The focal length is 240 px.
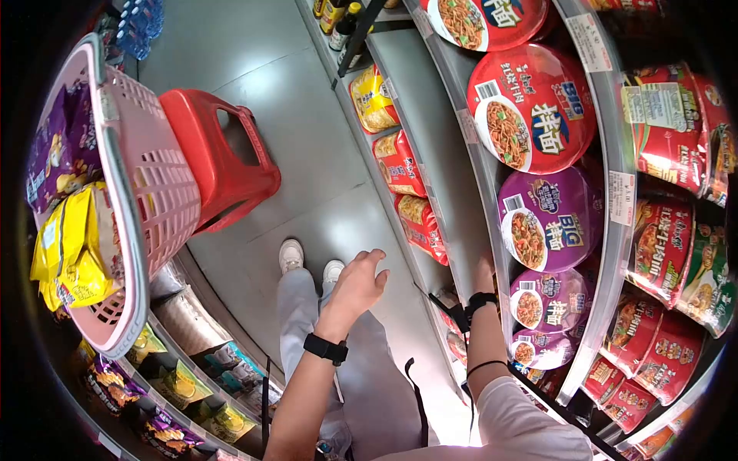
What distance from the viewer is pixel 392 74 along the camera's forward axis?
442 millimetres

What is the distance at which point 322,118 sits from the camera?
0.841 meters

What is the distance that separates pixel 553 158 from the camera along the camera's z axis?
0.257 m

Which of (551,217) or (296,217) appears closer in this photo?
(551,217)

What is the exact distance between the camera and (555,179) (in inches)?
11.10

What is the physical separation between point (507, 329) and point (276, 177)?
84.5 cm

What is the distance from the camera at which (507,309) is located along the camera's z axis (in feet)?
1.468

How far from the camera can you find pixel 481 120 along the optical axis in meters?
0.295

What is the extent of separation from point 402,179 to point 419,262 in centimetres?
38.9

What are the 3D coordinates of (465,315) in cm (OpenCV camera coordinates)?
(16.6, 18.1, 43.3)

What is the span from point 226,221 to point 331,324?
1.915 ft

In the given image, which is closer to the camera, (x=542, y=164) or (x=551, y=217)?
(x=542, y=164)

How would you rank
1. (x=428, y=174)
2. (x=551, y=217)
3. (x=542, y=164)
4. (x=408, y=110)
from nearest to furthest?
(x=542, y=164) < (x=551, y=217) < (x=408, y=110) < (x=428, y=174)

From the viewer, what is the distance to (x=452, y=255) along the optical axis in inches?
24.63

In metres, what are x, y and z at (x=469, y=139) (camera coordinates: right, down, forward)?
(0.134, -0.135, 0.334)

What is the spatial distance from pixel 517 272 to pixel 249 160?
94.9 cm

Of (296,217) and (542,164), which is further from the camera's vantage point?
(296,217)

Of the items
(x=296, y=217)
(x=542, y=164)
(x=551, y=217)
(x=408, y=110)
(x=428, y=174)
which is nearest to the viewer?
(x=542, y=164)

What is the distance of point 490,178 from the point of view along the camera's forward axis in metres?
0.343

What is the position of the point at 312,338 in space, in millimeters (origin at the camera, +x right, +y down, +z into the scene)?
(-90, 144, 268)

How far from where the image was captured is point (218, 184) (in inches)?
14.31

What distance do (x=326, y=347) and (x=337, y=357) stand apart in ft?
0.084

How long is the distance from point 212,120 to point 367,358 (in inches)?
24.36
